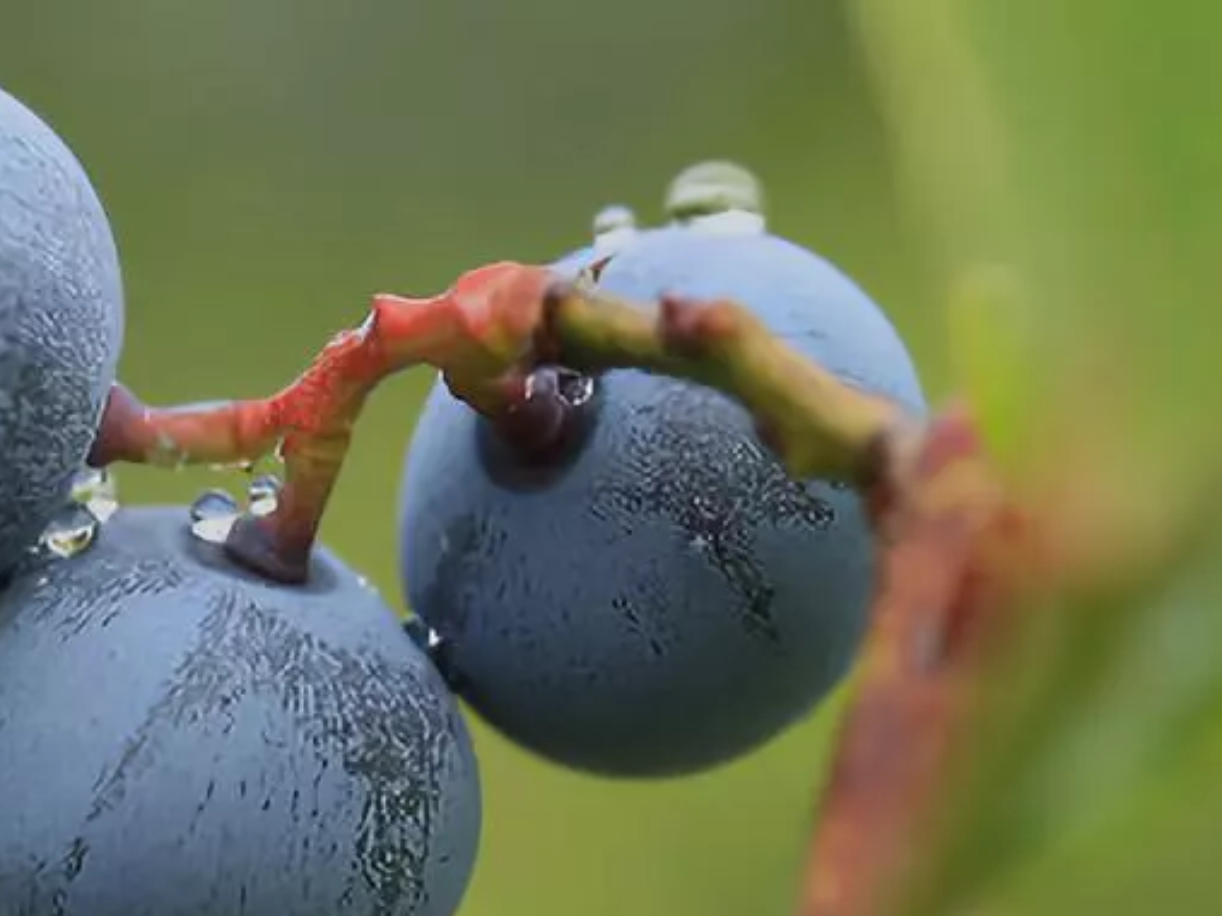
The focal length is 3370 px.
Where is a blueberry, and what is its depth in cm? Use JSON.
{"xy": [186, 789], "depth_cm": 9.0}
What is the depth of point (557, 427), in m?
0.098
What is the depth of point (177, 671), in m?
0.091
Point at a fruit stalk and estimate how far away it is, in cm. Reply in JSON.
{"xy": [504, 386], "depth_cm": 9.2}
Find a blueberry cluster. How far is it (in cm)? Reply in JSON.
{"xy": [148, 649], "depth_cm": 9.1}
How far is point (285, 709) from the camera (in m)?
0.091
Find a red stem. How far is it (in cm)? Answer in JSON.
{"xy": [336, 398], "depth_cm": 9.2}
